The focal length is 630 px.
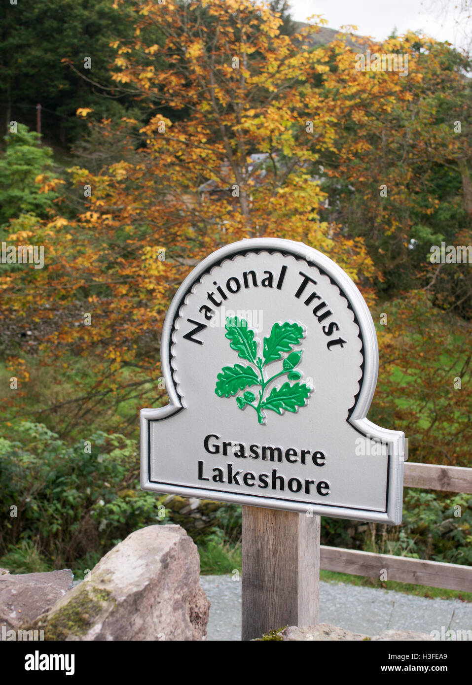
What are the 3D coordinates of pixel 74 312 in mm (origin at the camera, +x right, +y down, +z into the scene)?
(-3823, -707, 14859)

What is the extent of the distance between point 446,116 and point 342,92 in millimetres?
3812

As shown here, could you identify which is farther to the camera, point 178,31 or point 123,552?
point 178,31

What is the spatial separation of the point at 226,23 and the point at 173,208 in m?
2.92

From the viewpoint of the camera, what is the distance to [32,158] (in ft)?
66.9

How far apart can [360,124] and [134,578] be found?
912 cm

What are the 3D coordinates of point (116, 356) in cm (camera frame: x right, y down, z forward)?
(-142, 17, 744)

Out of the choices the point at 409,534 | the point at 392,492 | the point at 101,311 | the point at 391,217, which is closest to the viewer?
the point at 392,492

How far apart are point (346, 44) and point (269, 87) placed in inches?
57.6

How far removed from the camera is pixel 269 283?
7.94 ft

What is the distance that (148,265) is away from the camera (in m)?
7.07

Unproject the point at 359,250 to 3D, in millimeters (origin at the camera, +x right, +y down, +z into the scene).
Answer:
(1578, -1184, 8023)

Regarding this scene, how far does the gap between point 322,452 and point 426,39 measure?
294 inches

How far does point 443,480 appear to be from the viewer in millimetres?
4543

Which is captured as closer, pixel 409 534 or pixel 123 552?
pixel 123 552

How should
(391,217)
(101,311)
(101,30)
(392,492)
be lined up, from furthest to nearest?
1. (101,30)
2. (391,217)
3. (101,311)
4. (392,492)

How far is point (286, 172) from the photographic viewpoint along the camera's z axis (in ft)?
26.7

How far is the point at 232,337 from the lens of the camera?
97.3 inches

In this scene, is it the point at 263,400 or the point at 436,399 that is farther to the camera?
the point at 436,399

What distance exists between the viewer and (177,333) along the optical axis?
262cm

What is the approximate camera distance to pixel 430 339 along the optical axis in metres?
7.83

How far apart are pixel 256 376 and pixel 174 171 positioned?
6.45 meters

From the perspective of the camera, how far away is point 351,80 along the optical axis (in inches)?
303
